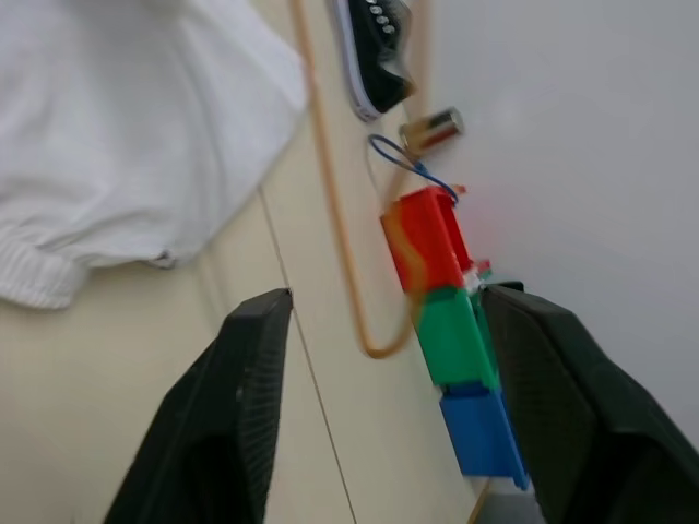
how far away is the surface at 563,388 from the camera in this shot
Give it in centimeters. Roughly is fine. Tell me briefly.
The z-distance from the camera to the surface at 563,388 is 7 centimeters.
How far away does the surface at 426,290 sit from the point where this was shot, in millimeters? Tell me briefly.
The surface at 426,290 sits 546 millimeters from the camera.
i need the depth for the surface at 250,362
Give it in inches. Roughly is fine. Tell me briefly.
The surface at 250,362 appears at a camera distance of 3 inches.
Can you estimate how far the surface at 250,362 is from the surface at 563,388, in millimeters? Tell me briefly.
The straight-line distance between the surface at 563,388 and the surface at 250,362 is 49 millimeters.
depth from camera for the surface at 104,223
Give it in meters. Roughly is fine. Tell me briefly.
The surface at 104,223 has a depth from the camera of 0.22 meters.
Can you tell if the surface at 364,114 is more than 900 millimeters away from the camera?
No
